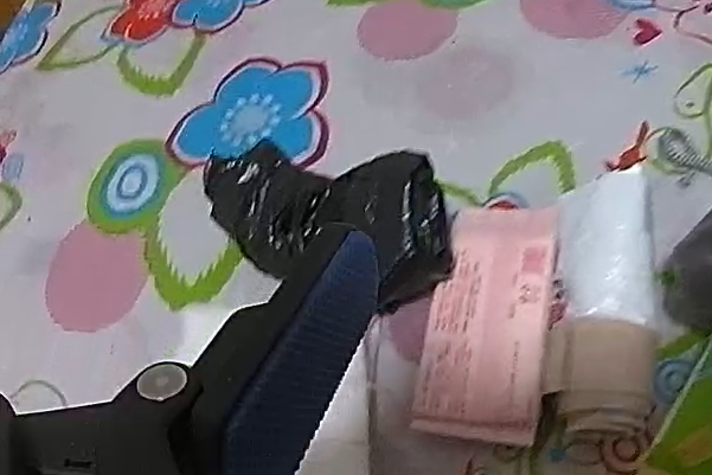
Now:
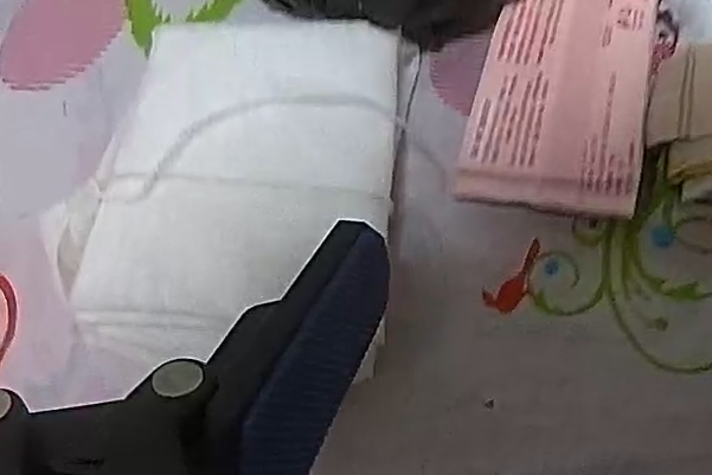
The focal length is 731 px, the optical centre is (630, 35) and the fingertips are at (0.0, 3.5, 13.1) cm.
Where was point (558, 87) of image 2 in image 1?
[478, 353]
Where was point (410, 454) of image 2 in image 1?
out of view
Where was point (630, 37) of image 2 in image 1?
[529, 309]
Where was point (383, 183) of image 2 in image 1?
[362, 430]
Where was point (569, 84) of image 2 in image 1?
[485, 351]
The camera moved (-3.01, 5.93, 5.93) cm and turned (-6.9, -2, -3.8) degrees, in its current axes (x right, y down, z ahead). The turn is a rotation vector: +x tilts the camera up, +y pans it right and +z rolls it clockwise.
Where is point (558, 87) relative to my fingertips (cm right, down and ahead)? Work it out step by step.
Match in image 1: (478, 353)
Lens distortion: too large to triangulate
Depth by eye ≈ 16.7 cm
Right of the camera = (x - centre x) * depth / focal length = (558 - 630) * 16.7 / 731 = -1.6 cm
Down from the camera = (y - centre y) * depth / focal length = (87 - 35) * 16.7 / 731 = 1.2 cm
Offset = (right, down, depth) - fingertips = (-1.6, 1.2, 16.7) - (0.0, 3.5, 13.1) = (-1.6, -2.3, 3.6) cm
Between the fingers? no
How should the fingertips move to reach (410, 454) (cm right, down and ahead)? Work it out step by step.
Match in image 1: out of view, so can't triangulate
Depth by eye ≈ 11.5 cm
Right of the camera ≈ -4.1 cm
Down from the camera ≈ 7.8 cm
Offset = (right, down, depth) - fingertips = (-4.1, 7.8, 11.5) - (0.0, 3.5, 13.1) = (-4.1, 4.3, -1.6) cm
Between the fingers? no
